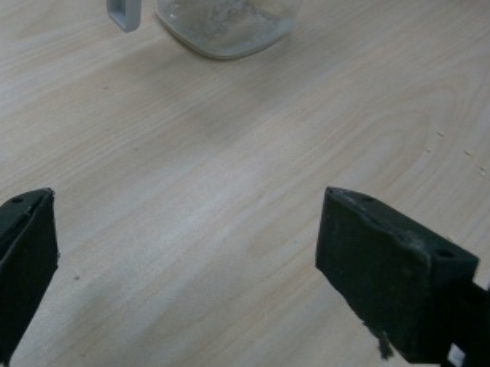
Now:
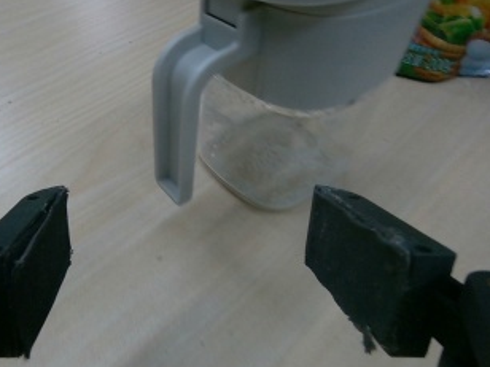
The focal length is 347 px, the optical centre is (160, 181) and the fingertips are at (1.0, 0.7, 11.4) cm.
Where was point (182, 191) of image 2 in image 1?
[129, 19]
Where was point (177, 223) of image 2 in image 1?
[127, 63]
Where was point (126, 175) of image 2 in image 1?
[83, 24]
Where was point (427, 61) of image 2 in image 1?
out of view
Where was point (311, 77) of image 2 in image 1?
out of view
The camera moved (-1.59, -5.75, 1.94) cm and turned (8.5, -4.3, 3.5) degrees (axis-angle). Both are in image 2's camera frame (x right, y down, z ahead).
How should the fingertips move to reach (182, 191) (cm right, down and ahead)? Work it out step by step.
In image 1: (129, 19)
Lens distortion: small
Without the rotation = (129, 19) rotated by (-8.5, 4.3, -3.5) degrees = (148, 80)
Shift in y = 80 - 191 = -111 px
Pixels from centre = 80 - 181 = -101 px
Depth = (focal length · move down - pixels from centre · move ahead) / shift = (347 · (-5.75) - (-101) · 1.94) / (-111) = (-1995.25 - (-195.94)) / (-111) = -1799.31 / (-111) = 16.2 cm
Right of the camera = (x - centre x) · depth / focal length = (182 - 160) · 16.2 / 347 = 1.0 cm
Down from the camera = (y - centre y) · depth / focal length = (191 - 181) · 16.2 / 347 = 0.5 cm
Offset = (right, down, depth) - fingertips = (1.0, 0.5, 16.2) - (1.0, 0.7, 11.4) = (0.0, -0.2, 4.8) cm
Would closing now pinch that exact spot? no
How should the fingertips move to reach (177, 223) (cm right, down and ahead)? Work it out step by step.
In image 1: (127, 63)
Lens distortion: small
Without the rotation = (127, 63) rotated by (-8.5, 4.3, -3.5) degrees = (149, 120)
Shift in y = 120 - 223 = -103 px
Pixels from centre = 120 - 181 = -61 px
Depth = (focal length · move down - pixels from centre · move ahead) / shift = (347 · (-5.75) - (-61) · 1.94) / (-103) = (-1995.25 - (-118.34)) / (-103) = -1876.91 / (-103) = 18.2 cm
Right of the camera = (x - centre x) · depth / focal length = (177 - 160) · 18.2 / 347 = 0.9 cm
Down from the camera = (y - centre y) · depth / focal length = (223 - 181) · 18.2 / 347 = 2.2 cm
Offset = (right, down, depth) - fingertips = (0.9, 2.2, 18.2) - (1.0, 0.7, 11.4) = (-0.1, 1.5, 6.8) cm
Would closing now pinch that exact spot? no
